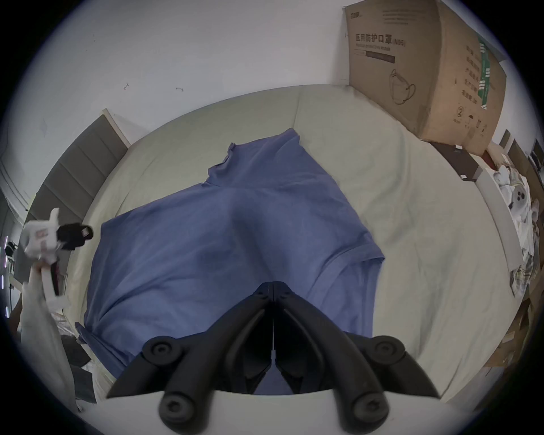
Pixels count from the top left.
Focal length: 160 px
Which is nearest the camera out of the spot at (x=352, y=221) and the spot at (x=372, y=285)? The spot at (x=372, y=285)
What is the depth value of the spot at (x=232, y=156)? 32.6 cm
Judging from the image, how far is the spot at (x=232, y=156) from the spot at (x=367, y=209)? 28.1 cm
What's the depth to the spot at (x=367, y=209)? 21.4 cm
